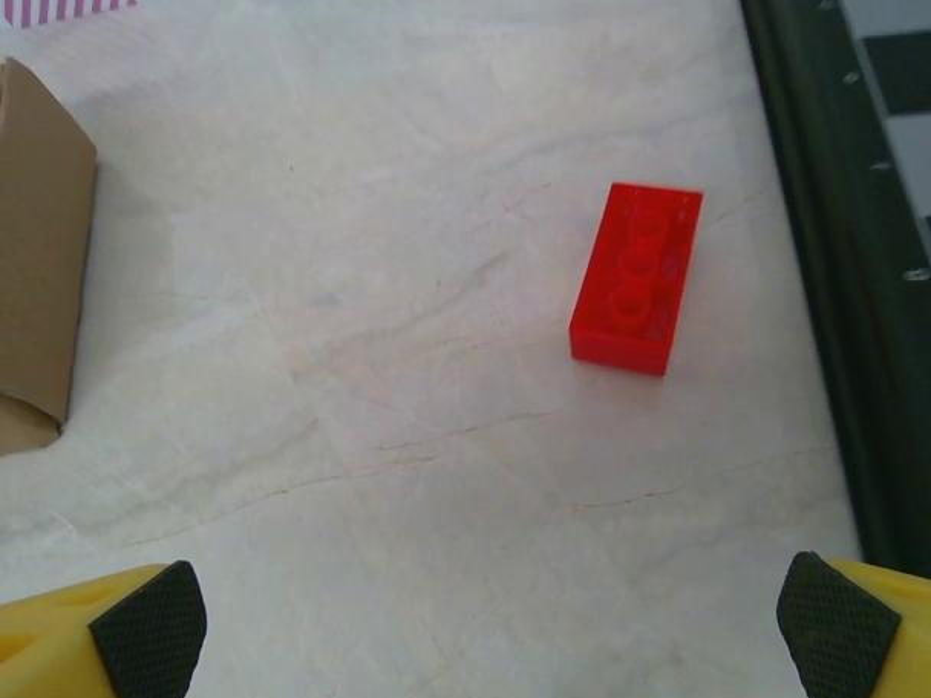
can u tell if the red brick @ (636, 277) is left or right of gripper For the red brick @ (636, 277), it's right.
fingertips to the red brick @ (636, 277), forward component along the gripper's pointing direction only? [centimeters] About 12.0 centimeters, forward only.
